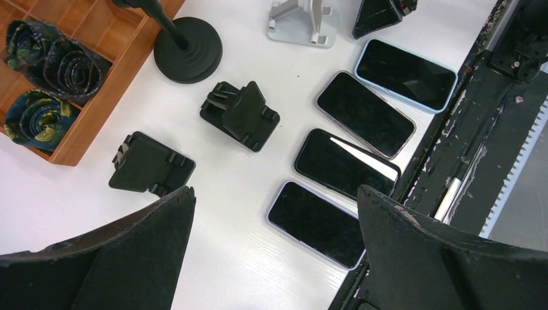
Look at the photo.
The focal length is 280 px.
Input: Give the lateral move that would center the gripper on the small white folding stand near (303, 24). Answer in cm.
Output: right 4.5 cm
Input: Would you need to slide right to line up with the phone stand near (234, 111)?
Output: no
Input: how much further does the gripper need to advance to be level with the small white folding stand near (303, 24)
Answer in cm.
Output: 37.1 cm
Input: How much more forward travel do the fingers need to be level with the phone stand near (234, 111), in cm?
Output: 18.0 cm
